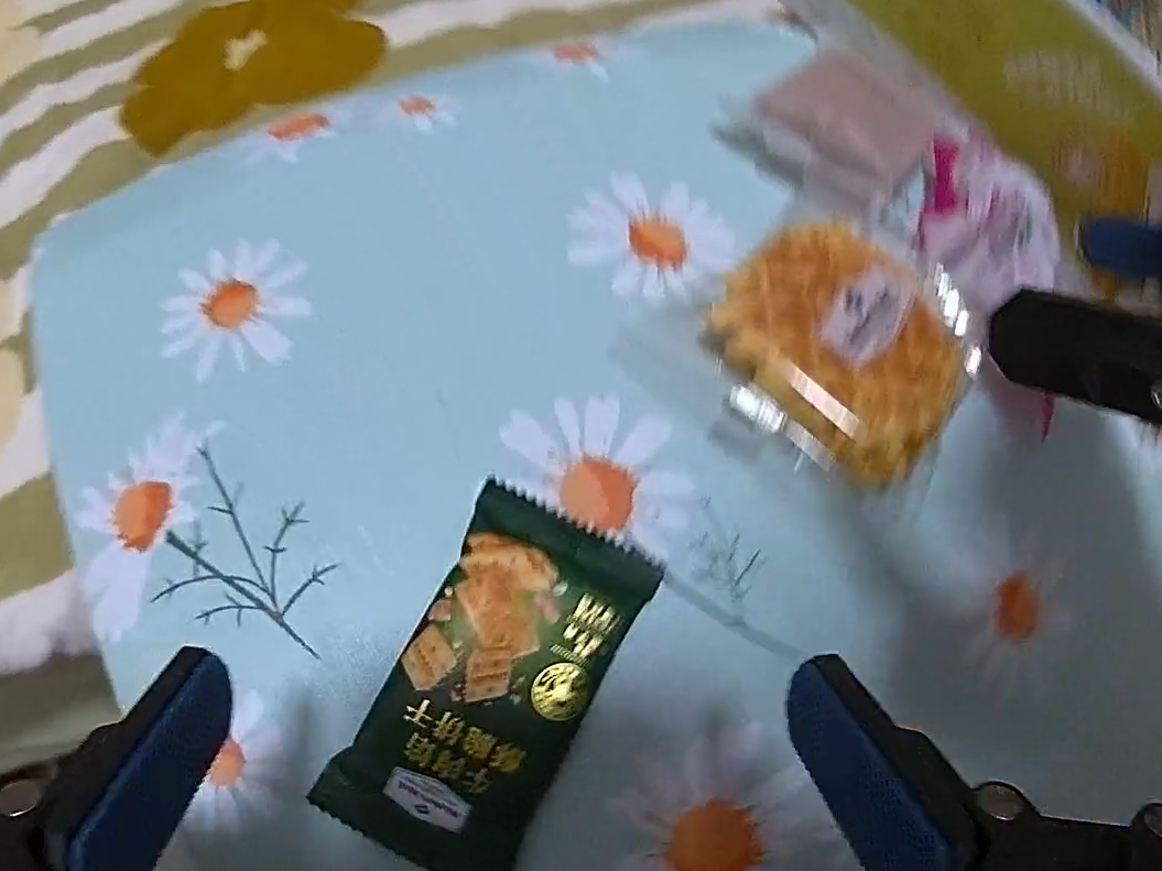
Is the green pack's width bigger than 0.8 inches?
yes
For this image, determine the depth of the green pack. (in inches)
about 6.3 inches
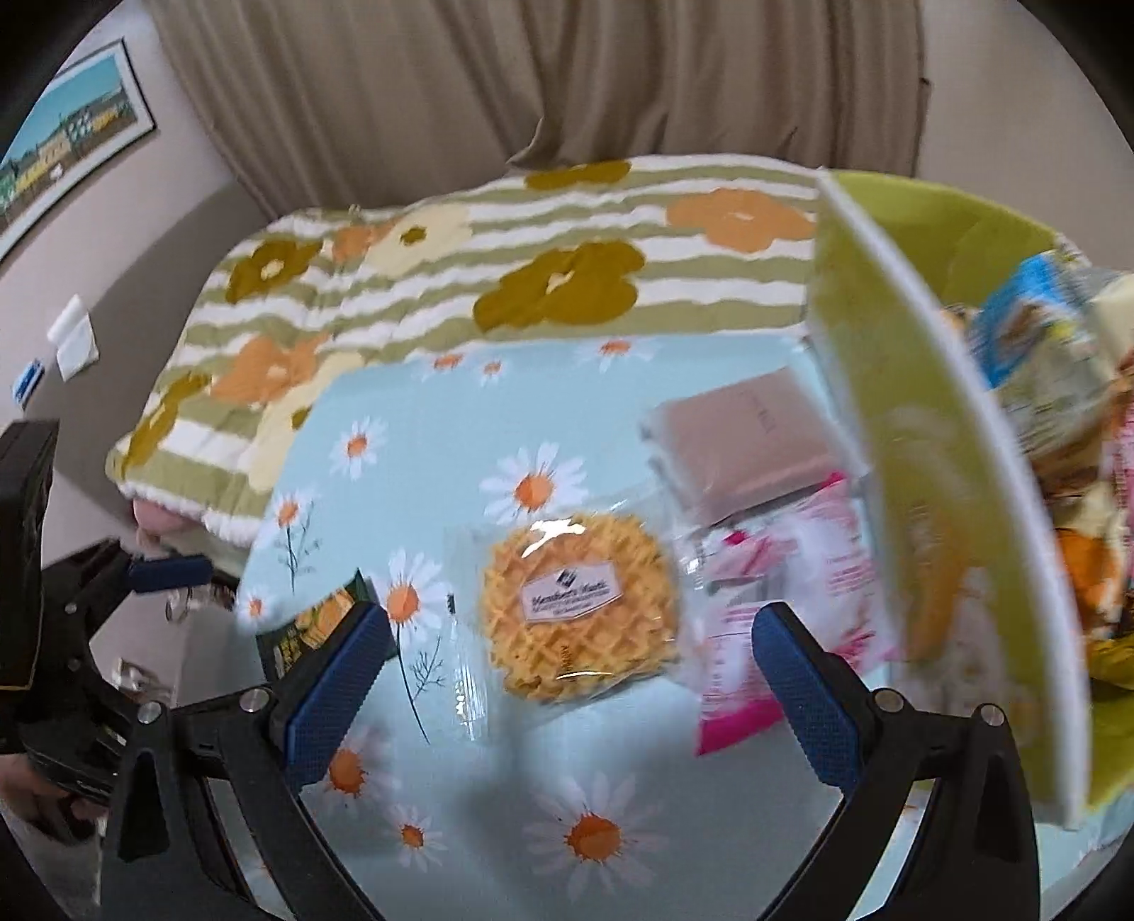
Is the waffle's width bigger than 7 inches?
no
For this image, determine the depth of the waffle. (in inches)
about 6.9 inches
